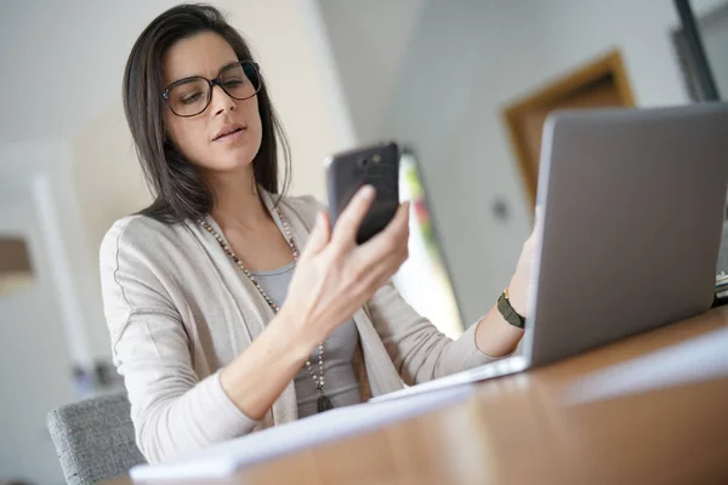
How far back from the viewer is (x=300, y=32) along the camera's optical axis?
4.14 m

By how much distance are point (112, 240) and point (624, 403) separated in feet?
2.90

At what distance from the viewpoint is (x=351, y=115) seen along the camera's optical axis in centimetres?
413

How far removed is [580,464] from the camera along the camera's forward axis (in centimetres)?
44

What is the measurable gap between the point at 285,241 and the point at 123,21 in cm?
340

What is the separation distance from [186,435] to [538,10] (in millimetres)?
4487

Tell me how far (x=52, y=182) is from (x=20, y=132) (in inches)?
27.9

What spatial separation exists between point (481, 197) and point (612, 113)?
4.73 meters

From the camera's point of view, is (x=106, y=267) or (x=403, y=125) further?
(x=403, y=125)

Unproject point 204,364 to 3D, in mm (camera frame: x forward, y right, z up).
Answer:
(1187, -246, -188)

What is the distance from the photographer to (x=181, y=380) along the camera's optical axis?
1018 millimetres

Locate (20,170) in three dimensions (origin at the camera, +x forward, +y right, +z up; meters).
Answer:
(6.11, -2.73, 0.57)

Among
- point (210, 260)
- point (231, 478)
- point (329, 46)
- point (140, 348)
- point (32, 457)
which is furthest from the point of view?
point (32, 457)

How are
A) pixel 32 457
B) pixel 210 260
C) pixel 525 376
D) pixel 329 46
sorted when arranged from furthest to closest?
pixel 32 457, pixel 329 46, pixel 210 260, pixel 525 376

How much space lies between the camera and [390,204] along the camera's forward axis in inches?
32.7

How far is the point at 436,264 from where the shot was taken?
563 cm

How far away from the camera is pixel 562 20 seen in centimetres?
471

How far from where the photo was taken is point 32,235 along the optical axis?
698 cm

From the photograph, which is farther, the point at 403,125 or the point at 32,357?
the point at 32,357

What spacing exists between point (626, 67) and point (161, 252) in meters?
3.84

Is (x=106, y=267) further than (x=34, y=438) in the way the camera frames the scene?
No

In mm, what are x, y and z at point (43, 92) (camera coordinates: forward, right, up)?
(5066, -2113, 987)

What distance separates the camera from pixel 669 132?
82 cm
